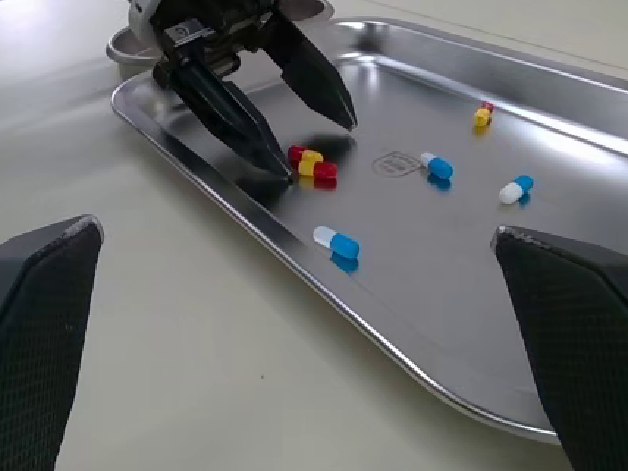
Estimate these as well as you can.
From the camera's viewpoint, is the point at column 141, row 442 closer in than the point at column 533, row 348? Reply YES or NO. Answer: NO.
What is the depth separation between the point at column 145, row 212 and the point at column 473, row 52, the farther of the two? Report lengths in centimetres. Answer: 7.6 cm.
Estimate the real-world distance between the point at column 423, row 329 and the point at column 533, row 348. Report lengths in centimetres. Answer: 10.3 cm.
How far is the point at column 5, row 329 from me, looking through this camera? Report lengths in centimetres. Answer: 6.2 cm.
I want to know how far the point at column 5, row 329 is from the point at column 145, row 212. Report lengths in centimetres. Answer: 20.5 cm.
